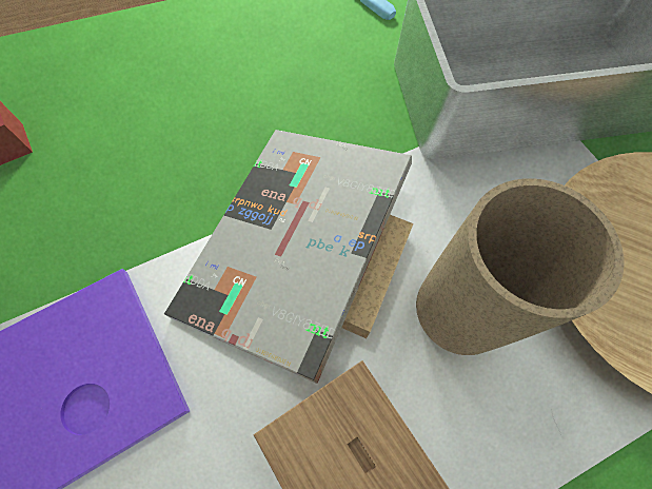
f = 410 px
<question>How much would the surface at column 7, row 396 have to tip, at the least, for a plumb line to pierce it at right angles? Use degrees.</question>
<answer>0</answer>
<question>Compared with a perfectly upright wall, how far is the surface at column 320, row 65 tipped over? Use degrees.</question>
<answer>90</answer>
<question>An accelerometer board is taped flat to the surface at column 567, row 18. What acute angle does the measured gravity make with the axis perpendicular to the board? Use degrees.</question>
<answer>90</answer>
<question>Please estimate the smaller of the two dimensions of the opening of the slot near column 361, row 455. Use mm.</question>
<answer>6</answer>
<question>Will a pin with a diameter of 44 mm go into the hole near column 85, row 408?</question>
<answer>no</answer>
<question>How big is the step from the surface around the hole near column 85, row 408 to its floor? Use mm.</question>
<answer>4</answer>
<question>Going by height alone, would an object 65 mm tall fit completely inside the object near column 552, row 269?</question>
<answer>yes</answer>
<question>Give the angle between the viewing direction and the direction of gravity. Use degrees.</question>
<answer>24</answer>
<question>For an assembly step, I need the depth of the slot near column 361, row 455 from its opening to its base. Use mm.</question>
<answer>4</answer>
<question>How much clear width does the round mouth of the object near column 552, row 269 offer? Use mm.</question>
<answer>60</answer>
